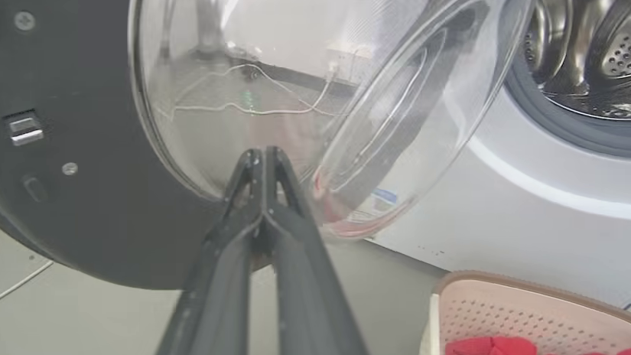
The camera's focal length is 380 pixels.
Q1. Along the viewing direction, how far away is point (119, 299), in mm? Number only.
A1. 621

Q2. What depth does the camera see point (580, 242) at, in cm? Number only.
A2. 57.8

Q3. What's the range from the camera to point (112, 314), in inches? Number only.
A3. 23.6

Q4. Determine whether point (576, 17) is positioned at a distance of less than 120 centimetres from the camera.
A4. Yes.

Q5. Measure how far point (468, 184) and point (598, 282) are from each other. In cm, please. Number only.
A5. 24.2

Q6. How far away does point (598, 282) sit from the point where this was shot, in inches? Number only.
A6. 23.9

